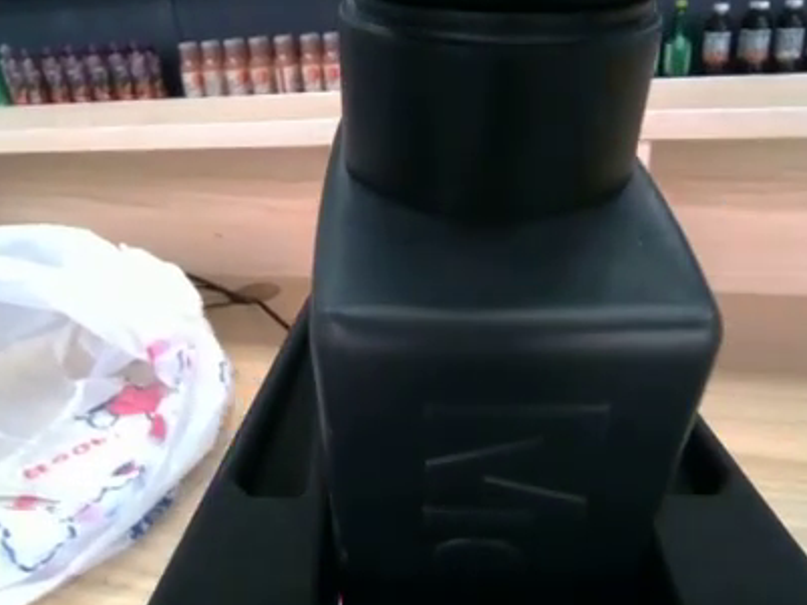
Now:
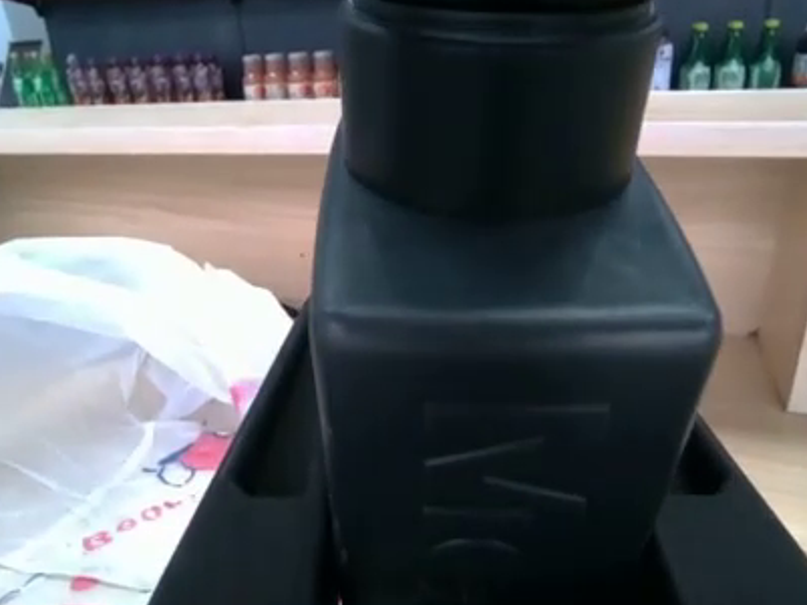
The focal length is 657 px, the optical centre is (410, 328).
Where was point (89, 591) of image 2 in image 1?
[30, 506]
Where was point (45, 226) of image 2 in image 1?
out of view
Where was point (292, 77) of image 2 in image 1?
[229, 64]
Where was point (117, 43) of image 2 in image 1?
[50, 32]
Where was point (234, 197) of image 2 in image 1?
[154, 186]
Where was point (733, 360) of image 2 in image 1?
hidden
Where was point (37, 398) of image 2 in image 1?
out of view
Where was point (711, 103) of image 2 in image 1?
hidden
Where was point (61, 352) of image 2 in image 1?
out of view
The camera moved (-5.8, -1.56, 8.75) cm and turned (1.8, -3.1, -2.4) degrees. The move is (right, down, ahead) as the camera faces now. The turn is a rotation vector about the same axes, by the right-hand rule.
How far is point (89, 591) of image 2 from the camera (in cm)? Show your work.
Match in image 1: (30, 506)
Lens distortion: small
Corrected for the turn = (30, 506) rotated by (-1.8, 3.1, 2.4) degrees = (66, 508)
Disparity in y = 508 - 591 = -83 px
Pixels from centre = 508 - 328 = 180 px
Depth = (focal length * move down - pixels from centre * move ahead) / disparity = (657 * (-1.56) - 180 * 8.75) / (-83) = (-1024.92 - 1575) / (-83) = -2599.92 / (-83) = 31.3 cm
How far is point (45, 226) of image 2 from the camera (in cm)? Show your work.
Match in image 1: out of view, so can't triangulate
Depth by eye ≈ 65.7 cm
